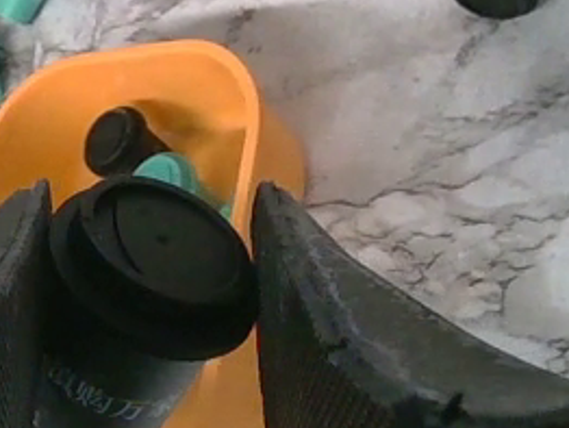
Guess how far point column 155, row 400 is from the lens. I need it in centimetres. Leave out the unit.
13.8

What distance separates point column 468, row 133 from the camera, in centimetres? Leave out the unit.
35.9

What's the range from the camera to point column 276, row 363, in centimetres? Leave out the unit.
11.0

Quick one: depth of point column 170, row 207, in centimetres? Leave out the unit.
14.6

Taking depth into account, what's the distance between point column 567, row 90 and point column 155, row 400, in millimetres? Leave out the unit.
256

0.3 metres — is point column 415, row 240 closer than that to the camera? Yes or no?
no

